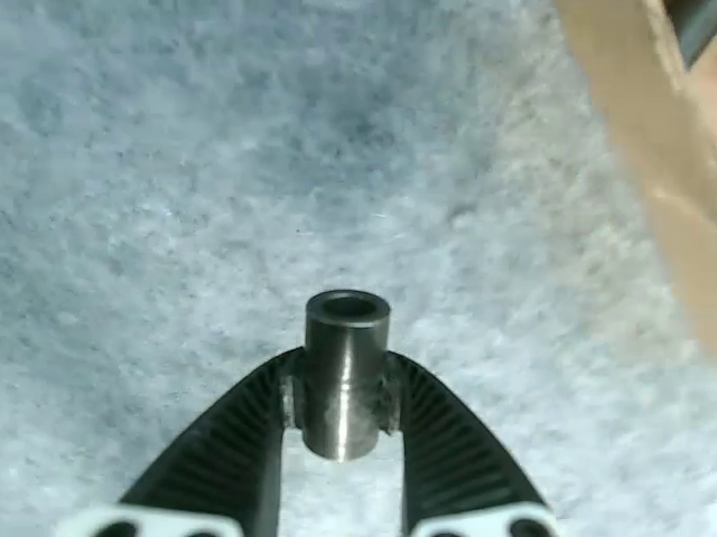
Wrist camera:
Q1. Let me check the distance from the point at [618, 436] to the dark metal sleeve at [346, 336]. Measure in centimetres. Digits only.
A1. 15

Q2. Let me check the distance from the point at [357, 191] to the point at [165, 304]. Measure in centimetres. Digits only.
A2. 8

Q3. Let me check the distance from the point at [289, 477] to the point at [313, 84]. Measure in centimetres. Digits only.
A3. 14

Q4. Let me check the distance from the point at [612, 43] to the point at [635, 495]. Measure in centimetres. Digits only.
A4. 17

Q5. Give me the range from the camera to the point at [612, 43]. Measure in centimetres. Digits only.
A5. 16

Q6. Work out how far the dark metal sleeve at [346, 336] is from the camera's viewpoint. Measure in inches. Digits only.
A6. 4

